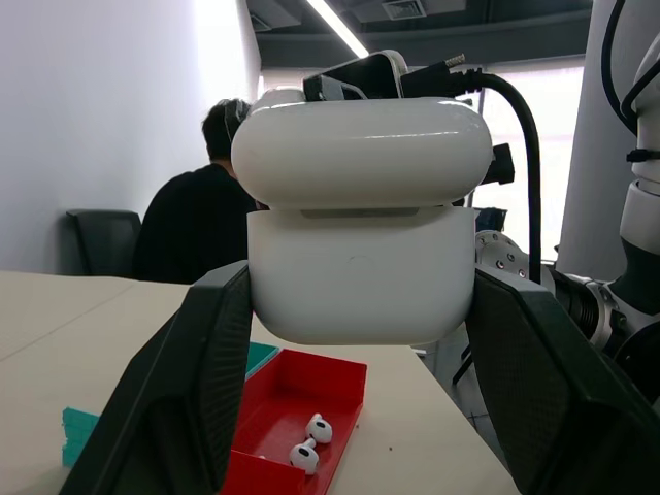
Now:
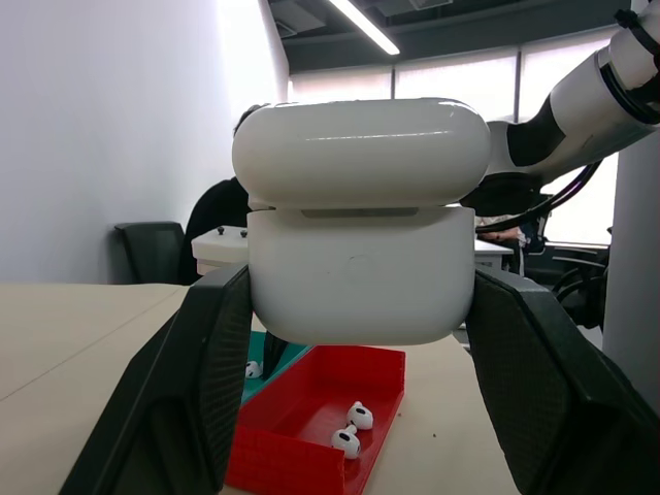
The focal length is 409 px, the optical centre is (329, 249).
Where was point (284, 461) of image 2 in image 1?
[244, 478]
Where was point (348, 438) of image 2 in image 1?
[307, 454]
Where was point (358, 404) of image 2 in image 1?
[318, 417]
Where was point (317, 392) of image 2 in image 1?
[276, 401]
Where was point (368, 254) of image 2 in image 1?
moved
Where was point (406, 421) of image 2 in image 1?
[364, 433]
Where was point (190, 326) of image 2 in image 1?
on the gripper
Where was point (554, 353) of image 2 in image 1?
on the gripper
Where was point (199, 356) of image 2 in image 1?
on the gripper
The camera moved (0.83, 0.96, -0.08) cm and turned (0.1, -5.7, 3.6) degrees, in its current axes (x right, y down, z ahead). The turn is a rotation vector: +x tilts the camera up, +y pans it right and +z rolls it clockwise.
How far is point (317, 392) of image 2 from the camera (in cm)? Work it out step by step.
Match in image 1: (276, 401)
Lens distortion: small
Without the rotation = (276, 401) rotated by (-0.1, 5.7, -3.6) degrees = (327, 403)
Parallax in y = 403 - 392 = 11 px
Pixels from centre = 403 - 249 = 154 px
Depth = (focal length * move down - pixels from centre * move ahead) / parallax = (409 * 0.96 - 154 * (-0.08)) / 11 = (392.64 - (-12.32)) / 11 = 404.96 / 11 = 36.8 cm
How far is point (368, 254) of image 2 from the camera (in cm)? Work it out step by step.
Match in image 1: it moved, so can't triangulate
Depth by eye ≈ 8.6 cm
